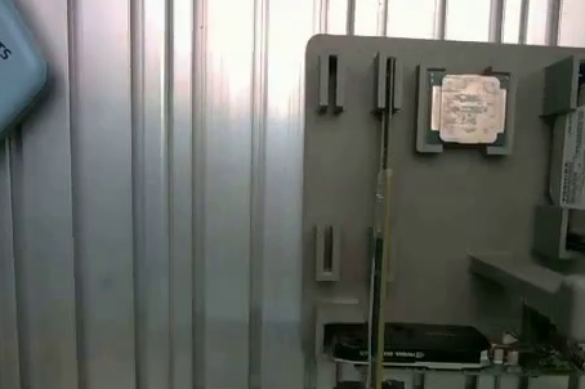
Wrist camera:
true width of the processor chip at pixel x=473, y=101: 43 millimetres
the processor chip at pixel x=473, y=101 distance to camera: 324 millimetres
